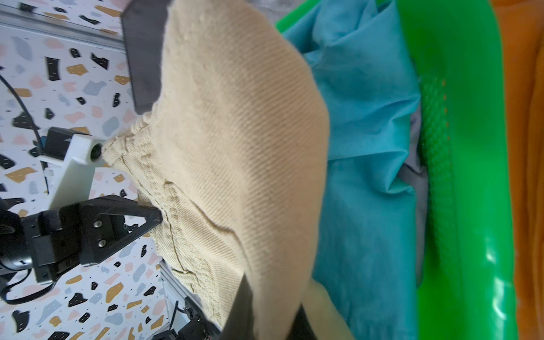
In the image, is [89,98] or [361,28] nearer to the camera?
[361,28]

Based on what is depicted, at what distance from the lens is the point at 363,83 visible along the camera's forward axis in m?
0.12

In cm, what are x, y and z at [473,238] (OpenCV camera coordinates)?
(11.6, 3.6, 10.7)

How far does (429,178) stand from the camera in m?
0.15

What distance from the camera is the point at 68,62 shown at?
0.51m

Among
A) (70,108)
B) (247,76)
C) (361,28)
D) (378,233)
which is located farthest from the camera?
(70,108)

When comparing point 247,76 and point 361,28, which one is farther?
point 361,28

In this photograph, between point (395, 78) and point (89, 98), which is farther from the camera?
point (89, 98)

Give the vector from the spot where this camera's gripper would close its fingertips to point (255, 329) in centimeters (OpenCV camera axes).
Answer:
(-0.4, -0.4, -3.6)

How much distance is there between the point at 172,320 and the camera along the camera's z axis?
2.024 ft

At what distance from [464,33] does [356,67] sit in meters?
0.05

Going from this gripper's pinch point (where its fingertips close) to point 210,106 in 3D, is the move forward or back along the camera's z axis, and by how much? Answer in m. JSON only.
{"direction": "back", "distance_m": 0.036}

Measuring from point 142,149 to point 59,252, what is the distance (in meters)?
0.13

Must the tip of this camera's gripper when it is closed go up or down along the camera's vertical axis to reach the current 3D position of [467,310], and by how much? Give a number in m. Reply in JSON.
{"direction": "down", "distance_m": 0.033}

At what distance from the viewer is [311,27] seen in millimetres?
120

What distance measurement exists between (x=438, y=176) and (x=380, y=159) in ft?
0.13

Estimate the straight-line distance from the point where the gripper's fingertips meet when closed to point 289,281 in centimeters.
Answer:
4.3

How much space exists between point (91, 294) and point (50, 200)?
2.163 feet

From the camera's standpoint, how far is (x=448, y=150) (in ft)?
0.37

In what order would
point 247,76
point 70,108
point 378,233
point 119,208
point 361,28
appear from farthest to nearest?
1. point 70,108
2. point 119,208
3. point 378,233
4. point 361,28
5. point 247,76

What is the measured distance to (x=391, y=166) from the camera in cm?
14.4

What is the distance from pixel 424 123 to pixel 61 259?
34.3cm

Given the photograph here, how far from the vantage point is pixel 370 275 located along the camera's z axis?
15.2 cm

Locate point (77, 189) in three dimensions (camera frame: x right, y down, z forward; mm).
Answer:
(-211, 21, 210)

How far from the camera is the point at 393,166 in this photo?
0.468 feet

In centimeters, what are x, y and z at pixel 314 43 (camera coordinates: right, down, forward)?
(3.0, -7.5, 12.2)
